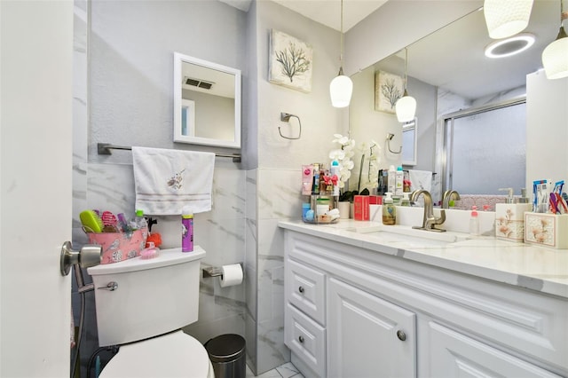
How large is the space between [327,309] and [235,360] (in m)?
0.54

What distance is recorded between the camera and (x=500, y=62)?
112cm

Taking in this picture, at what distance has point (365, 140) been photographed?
70.5 inches

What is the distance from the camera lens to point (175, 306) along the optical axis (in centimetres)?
120

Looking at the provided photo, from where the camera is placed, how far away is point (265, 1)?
1597mm

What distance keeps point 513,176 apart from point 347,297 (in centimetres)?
90

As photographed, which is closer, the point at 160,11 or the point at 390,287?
the point at 390,287

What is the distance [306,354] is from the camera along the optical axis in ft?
4.43

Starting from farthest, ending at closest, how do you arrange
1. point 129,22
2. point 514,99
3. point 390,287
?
point 129,22
point 514,99
point 390,287

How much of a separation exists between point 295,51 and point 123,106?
1.10 meters

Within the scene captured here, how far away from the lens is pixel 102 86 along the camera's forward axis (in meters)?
1.29

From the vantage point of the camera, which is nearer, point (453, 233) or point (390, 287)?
point (390, 287)

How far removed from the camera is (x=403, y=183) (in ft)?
5.16

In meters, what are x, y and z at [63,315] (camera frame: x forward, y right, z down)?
(0.50, -0.44, 0.25)

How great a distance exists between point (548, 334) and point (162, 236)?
153cm

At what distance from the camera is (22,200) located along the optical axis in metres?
0.31

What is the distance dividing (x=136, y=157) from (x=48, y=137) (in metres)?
0.97

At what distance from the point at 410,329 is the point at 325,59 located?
175 centimetres

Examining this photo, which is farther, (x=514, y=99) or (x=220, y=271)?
(x=220, y=271)

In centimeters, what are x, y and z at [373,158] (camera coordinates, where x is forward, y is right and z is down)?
(174, 62, -21)

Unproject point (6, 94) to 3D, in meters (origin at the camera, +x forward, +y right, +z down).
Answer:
(0.26, -0.29, -0.10)

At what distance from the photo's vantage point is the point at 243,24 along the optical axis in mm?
1696

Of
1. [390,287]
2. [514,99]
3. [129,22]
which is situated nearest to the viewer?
[390,287]
